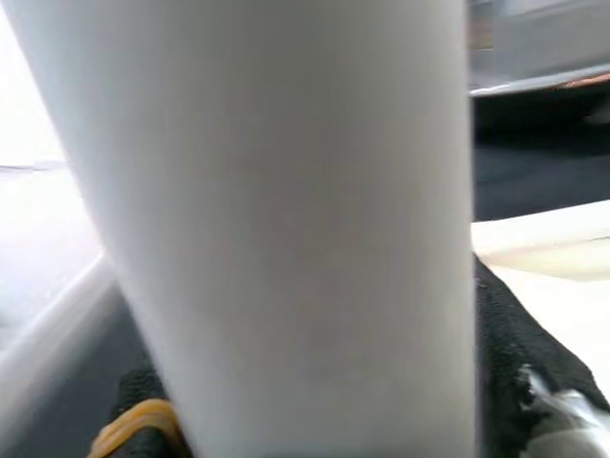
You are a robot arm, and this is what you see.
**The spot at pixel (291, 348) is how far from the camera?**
57mm

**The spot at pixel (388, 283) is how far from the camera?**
55mm

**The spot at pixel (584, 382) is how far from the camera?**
64mm

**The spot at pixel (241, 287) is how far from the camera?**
53mm

